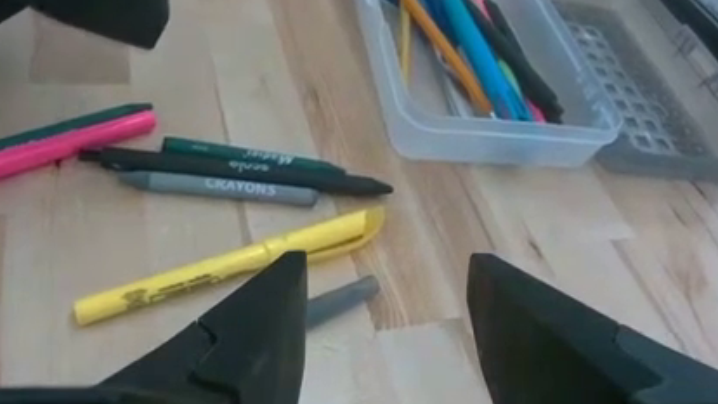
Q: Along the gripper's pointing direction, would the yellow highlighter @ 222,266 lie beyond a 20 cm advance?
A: no
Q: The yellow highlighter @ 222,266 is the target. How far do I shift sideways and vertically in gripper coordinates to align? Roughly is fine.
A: left: 6 cm and down: 6 cm
